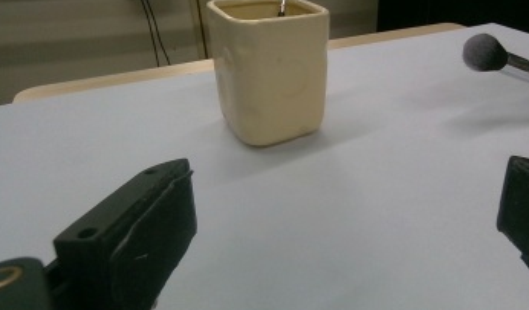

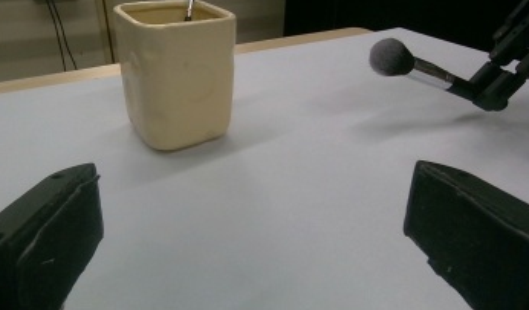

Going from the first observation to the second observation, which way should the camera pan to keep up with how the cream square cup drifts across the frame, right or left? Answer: left
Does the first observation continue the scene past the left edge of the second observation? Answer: yes
